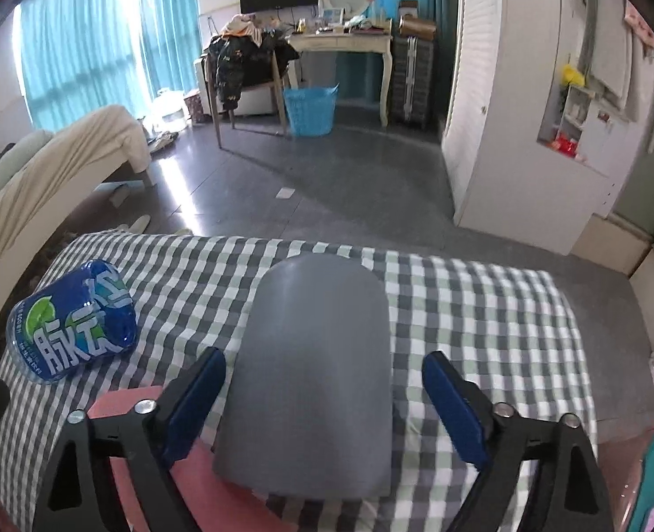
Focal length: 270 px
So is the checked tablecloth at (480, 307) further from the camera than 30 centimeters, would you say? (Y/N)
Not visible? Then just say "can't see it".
N

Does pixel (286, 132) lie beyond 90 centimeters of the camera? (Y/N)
Y

